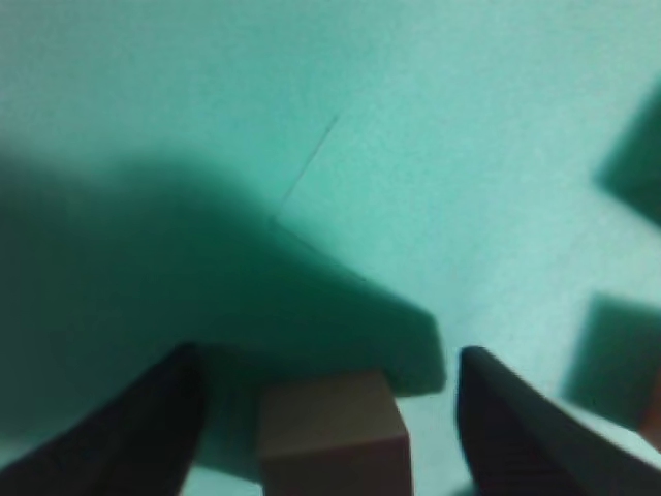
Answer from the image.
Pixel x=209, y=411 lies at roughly 8.9cm from the camera.
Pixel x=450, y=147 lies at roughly 12.2cm from the camera.
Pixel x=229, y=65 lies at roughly 11.4cm from the camera.
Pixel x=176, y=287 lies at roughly 12.1cm from the camera.
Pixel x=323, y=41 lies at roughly 11.5cm from the camera.
